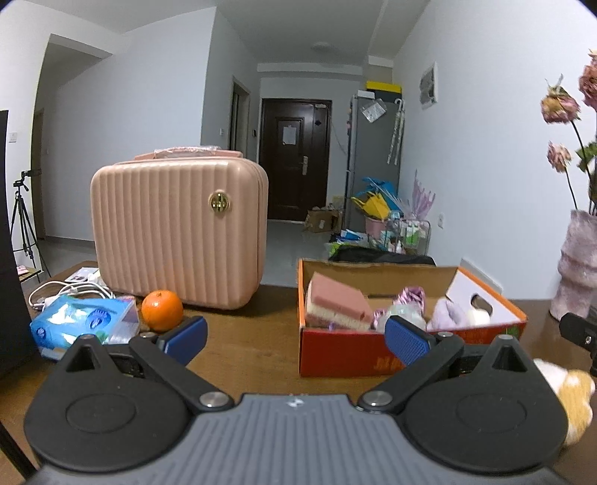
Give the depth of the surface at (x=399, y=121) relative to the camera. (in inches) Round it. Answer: 102
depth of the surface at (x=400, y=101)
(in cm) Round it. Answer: 254
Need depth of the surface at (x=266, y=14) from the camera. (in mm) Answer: 2243
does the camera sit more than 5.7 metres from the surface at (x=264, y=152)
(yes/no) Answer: No.
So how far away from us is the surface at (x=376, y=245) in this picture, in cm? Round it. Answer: 245
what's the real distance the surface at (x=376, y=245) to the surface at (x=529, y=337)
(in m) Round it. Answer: 2.12
